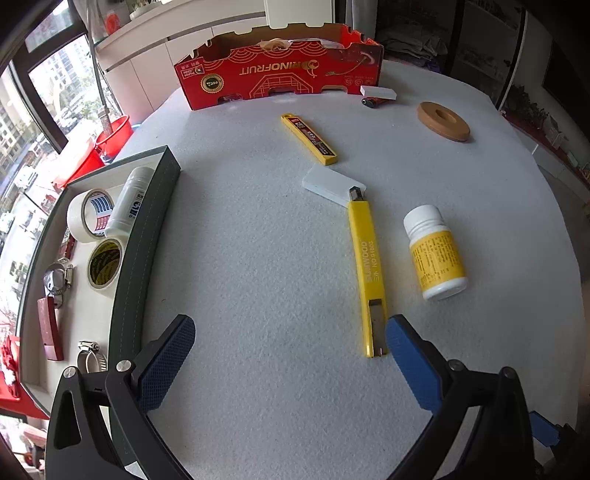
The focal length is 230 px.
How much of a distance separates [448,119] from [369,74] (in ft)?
0.433

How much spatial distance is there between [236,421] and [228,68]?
379 mm

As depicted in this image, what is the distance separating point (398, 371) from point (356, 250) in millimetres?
88

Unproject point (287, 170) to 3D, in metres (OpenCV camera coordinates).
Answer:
(-0.002, -0.076, 0.201)

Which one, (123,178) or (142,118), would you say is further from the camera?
(142,118)

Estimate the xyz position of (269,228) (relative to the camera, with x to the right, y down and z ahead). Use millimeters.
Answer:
(-15, -19, 176)

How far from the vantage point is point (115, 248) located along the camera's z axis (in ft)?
0.498

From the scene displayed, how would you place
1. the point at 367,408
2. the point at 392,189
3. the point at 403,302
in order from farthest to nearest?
1. the point at 392,189
2. the point at 403,302
3. the point at 367,408

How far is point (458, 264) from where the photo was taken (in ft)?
0.375

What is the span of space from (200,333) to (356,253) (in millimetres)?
122

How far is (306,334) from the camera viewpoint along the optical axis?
0.456 ft

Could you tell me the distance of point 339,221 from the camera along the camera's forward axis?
0.173 meters

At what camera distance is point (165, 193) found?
0.617 feet

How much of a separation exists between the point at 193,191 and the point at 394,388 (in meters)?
0.234

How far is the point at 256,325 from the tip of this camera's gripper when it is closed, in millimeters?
29

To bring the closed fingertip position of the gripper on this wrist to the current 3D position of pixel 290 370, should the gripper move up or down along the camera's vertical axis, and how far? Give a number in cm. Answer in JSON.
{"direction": "down", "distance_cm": 4.0}

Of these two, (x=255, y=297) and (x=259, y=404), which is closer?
(x=259, y=404)

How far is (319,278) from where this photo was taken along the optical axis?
0.508ft

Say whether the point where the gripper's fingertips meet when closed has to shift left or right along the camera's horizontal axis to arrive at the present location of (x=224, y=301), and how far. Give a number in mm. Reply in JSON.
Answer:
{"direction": "left", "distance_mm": 45}

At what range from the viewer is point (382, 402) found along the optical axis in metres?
0.114

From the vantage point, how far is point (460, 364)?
0.061 meters

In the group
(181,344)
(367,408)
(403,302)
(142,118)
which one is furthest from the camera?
(142,118)

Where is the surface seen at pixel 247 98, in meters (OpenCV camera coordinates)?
(-0.062, -0.227, 0.276)

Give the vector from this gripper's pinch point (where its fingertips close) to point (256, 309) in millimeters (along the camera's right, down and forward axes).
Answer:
(-22, 4, 18)

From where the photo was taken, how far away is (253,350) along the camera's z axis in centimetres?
13.7

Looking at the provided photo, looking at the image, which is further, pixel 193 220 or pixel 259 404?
pixel 193 220

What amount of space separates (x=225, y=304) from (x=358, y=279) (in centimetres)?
9.4
